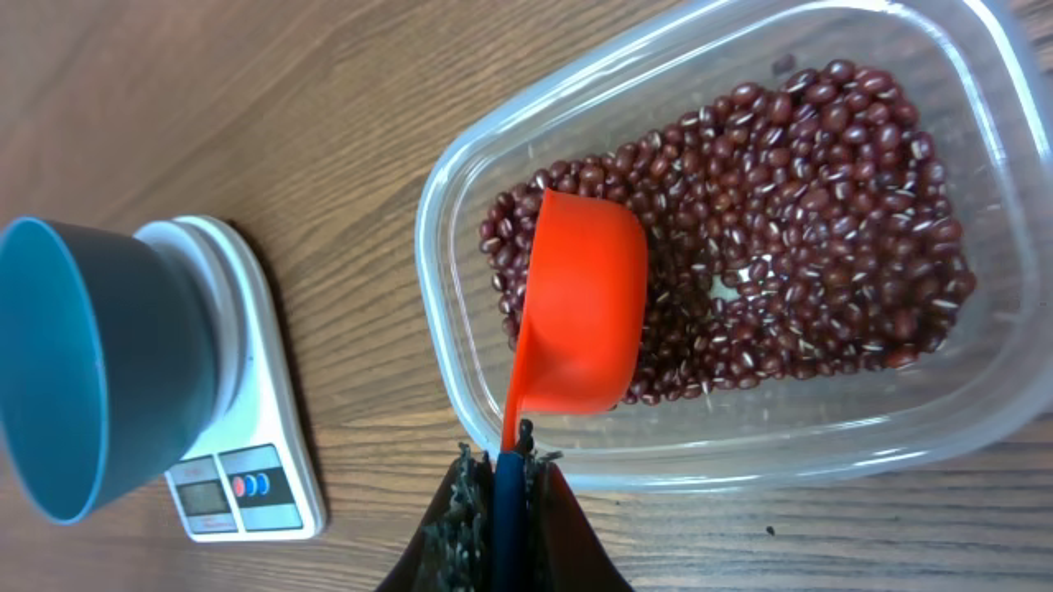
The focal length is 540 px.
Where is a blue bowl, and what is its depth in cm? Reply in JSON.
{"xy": [107, 354], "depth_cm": 24.5}
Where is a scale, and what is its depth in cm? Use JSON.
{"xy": [242, 484], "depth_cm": 34.3}
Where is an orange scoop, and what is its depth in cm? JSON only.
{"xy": [586, 282], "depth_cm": 13.5}
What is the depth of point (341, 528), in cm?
32.3
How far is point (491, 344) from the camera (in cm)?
18.5
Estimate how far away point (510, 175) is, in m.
0.182
